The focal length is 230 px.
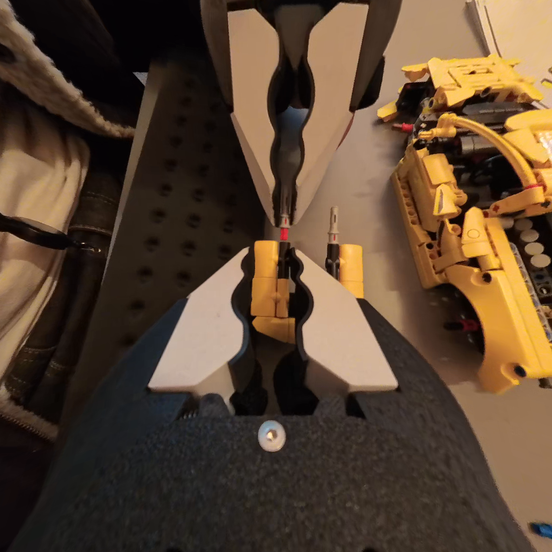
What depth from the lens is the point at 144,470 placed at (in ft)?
0.146

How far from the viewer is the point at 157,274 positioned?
0.488 feet

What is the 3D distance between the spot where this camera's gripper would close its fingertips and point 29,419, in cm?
22.8

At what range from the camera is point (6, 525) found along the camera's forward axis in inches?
5.54

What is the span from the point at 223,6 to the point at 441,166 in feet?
0.501

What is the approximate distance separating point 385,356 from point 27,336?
268 millimetres

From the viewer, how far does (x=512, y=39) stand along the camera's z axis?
0.241 metres

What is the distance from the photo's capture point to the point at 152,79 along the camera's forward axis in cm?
23.2

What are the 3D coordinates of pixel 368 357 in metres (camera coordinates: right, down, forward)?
(0.028, 0.025, 0.071)

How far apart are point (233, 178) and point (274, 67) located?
0.075m

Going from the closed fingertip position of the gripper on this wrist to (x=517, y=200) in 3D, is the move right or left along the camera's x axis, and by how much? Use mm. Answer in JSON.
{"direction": "right", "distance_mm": 130}

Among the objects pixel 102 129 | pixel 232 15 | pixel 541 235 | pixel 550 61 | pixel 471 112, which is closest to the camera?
pixel 232 15

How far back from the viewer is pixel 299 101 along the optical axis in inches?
6.26

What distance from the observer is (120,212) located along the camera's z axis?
0.615ft

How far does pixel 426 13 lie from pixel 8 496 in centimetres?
56.1

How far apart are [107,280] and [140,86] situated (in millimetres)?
251

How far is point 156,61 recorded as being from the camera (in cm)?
23.8

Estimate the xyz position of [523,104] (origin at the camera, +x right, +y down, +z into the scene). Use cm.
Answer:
(17.8, -12.3, 16.6)

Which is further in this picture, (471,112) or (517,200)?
(471,112)

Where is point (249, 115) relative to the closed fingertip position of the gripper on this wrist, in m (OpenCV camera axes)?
(-0.013, -0.069, -0.030)

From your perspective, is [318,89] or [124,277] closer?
[318,89]

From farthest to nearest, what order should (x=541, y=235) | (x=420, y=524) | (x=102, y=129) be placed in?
(x=102, y=129) > (x=541, y=235) > (x=420, y=524)

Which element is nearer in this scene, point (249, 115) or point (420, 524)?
point (420, 524)

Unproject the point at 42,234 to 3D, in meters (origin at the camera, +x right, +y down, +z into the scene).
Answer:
(-0.161, -0.029, 0.160)

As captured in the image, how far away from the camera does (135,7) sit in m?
0.203

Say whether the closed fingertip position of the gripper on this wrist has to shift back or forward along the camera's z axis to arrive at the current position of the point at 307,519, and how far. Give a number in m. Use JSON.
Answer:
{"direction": "back", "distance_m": 0.113}

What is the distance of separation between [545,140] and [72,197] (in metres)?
0.330
